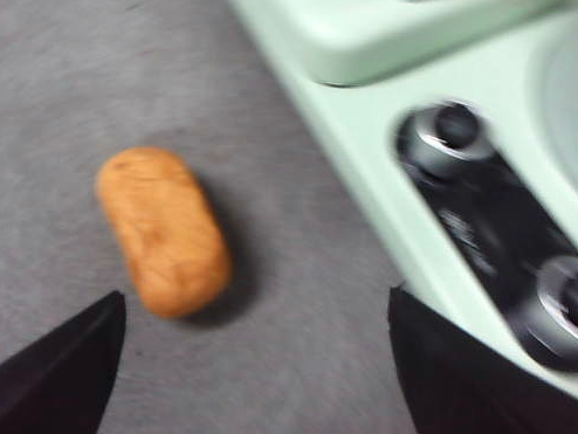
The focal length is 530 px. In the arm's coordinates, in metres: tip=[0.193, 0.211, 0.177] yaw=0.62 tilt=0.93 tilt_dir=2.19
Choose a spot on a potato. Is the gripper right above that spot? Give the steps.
Potato: at (155, 202)
Where the gripper would land: (255, 412)
Error right in the picture ~ -0.050 m
Error up in the picture ~ 0.085 m
Picture right, in the arm's axes = (cos(yaw), sin(yaw)) = (cos(0.62), sin(0.62)) = (0.814, 0.581)
Picture up, in the arm's axes = (-sin(yaw), cos(yaw)) = (-0.581, 0.814)
Move = error right * picture right + error up * picture up = -0.050 * (0.814, 0.581) + 0.085 * (-0.581, 0.814) = (-0.090, 0.040) m
Goal = tip + move = (0.193, 0.211) + (-0.090, 0.040) = (0.103, 0.251) m
Distance to move = sqrt((-0.090)**2 + 0.040**2) = 0.098 m
Lined up (within 0.02 m)? 0.098 >= 0.02, so no
